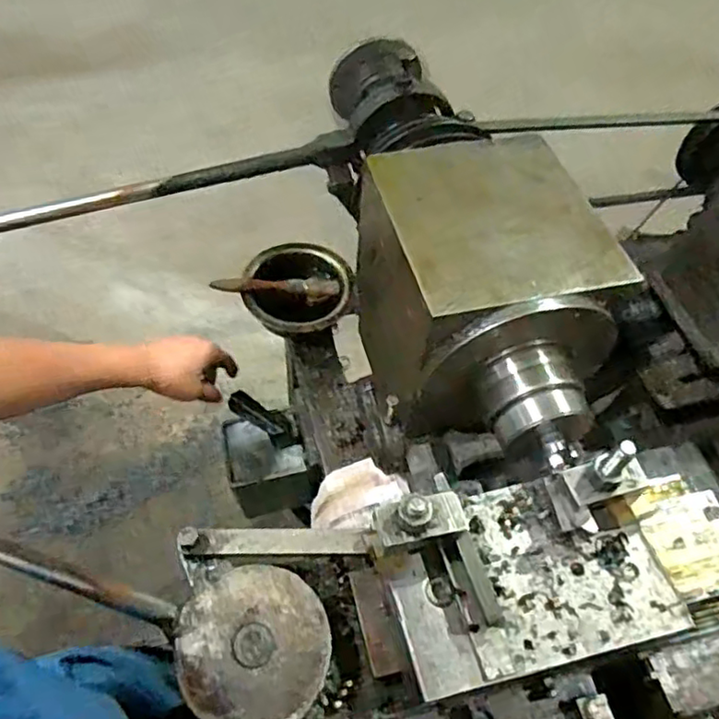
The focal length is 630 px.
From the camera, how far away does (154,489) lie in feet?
4.73

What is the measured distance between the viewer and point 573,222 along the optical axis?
46.6 centimetres

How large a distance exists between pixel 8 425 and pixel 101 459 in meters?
0.23

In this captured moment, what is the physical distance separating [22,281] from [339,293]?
1318 millimetres

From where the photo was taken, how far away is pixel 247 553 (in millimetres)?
441

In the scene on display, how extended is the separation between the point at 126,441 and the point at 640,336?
3.824 feet

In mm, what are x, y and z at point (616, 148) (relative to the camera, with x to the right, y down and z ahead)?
(257, -215, 640)

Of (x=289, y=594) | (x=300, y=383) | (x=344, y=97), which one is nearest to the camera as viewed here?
(x=289, y=594)

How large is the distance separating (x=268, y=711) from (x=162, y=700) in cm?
20.3

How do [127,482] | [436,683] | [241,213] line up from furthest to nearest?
[241,213] > [127,482] > [436,683]

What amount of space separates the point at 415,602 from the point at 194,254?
145.1 centimetres

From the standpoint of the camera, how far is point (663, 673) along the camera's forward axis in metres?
0.45

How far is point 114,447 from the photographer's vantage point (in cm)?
146.1

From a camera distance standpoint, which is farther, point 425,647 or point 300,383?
point 300,383

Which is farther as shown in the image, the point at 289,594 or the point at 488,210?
the point at 488,210

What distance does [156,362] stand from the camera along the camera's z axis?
1.961 ft

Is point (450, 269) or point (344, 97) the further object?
point (344, 97)

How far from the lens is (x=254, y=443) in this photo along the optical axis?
2.469ft

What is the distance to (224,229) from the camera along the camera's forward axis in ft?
5.47

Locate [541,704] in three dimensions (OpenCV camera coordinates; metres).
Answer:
(0.117, 0.225, 0.431)

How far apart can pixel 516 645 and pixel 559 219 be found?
0.29 m

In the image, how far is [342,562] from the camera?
1.520 feet

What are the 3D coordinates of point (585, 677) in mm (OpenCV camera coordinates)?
(148, 209, 437)
